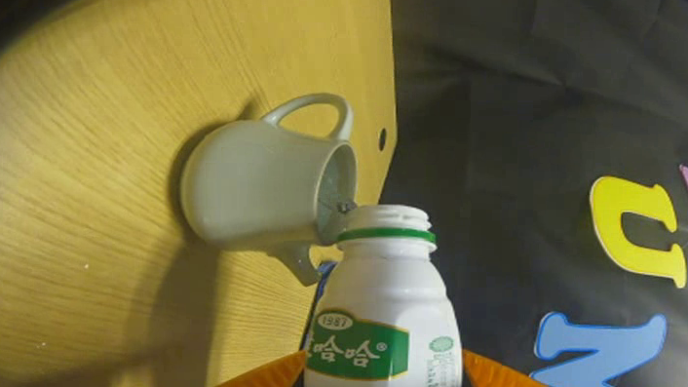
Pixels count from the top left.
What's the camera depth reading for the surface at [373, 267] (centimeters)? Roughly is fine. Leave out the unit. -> 10
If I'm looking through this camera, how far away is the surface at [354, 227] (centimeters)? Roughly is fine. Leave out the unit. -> 11
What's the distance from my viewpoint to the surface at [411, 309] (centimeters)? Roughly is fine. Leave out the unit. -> 9
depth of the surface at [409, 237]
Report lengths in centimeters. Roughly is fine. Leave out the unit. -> 10
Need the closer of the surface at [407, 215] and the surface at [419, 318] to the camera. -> surface at [419, 318]
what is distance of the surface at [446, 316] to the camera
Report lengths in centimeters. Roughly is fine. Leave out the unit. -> 9
